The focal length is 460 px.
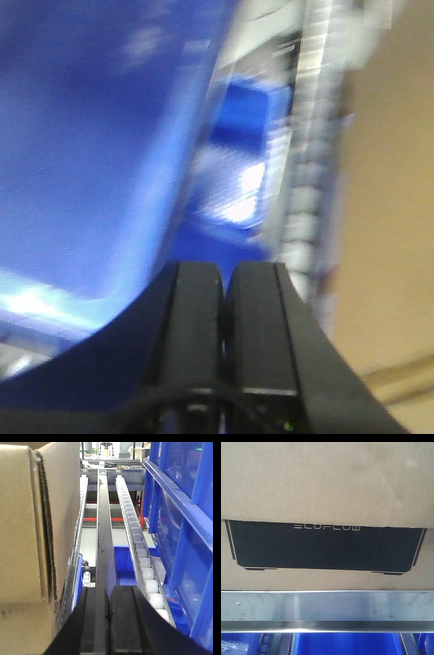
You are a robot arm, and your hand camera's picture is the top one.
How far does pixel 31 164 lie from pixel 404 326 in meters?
0.317

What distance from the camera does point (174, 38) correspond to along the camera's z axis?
50.5 centimetres

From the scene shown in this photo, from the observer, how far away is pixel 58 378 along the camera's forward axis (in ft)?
0.229

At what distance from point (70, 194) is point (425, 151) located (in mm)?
276

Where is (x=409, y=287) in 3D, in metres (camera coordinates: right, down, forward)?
(0.116, 0.042, 0.281)

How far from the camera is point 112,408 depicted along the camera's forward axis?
63 mm

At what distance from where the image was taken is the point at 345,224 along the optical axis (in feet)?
1.294

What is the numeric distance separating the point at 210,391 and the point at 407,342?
22.5 cm

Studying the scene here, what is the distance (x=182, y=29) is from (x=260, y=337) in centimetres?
48.7

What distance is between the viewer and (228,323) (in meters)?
0.096

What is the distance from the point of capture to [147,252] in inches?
13.58

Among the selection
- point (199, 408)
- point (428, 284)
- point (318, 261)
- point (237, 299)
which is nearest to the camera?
point (199, 408)

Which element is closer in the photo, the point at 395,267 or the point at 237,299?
the point at 237,299

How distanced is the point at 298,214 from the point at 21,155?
277 millimetres

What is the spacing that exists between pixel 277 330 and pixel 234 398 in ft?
0.064

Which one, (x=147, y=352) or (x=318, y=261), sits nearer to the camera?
(x=147, y=352)

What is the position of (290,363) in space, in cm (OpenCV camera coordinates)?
(1.3, 2.5, 8.0)

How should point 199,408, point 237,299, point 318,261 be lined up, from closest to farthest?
point 199,408, point 237,299, point 318,261

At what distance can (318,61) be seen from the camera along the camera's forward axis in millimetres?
623

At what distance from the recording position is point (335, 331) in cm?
35.0

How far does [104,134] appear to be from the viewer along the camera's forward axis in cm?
43.2

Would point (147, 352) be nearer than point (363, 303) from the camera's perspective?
Yes

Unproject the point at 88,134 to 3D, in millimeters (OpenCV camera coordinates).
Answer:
(-121, -78, 430)
